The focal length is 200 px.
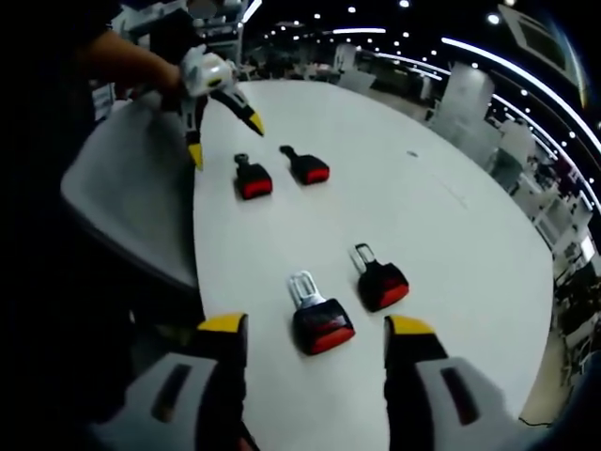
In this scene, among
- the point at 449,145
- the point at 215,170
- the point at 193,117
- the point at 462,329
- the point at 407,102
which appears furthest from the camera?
the point at 407,102

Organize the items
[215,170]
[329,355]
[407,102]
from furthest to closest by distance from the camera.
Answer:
[407,102]
[215,170]
[329,355]

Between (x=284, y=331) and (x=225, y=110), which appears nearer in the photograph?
(x=284, y=331)

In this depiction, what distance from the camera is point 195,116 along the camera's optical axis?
250 millimetres

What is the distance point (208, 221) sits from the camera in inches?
10.30

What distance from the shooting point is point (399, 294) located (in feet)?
0.649

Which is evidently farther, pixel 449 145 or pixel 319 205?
pixel 449 145

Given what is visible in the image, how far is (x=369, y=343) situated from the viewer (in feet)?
0.590

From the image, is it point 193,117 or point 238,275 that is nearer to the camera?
point 238,275

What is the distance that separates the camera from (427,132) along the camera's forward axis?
2.889ft

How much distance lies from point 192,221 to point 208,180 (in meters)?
0.082

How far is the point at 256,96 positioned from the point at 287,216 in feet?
2.987

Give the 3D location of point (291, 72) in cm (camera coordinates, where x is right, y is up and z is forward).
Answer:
(-39.6, 402.7, 386.8)

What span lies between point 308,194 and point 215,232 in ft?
0.528

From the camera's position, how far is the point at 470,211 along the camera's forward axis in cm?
38.8

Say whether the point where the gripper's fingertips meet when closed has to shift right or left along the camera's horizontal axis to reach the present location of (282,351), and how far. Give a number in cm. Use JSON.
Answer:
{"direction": "left", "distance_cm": 2.8}

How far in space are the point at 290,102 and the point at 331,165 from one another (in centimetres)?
59.2

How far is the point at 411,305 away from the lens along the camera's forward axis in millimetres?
213

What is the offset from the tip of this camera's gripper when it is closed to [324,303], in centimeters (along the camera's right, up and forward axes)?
(1.3, -0.8, 5.9)

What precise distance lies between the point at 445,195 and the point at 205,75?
0.559m

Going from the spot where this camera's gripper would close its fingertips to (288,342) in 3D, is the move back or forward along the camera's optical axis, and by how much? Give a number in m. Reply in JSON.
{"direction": "forward", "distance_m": 0.048}

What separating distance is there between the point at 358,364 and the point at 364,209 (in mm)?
233

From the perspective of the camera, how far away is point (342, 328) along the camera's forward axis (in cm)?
16.6

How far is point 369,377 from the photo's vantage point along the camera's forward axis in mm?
155

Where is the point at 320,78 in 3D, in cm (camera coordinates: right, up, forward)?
(34.6, 390.1, 397.8)

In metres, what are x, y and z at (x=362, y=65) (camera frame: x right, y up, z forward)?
(1.423, 4.306, 3.674)

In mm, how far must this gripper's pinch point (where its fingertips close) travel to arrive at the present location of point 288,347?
72
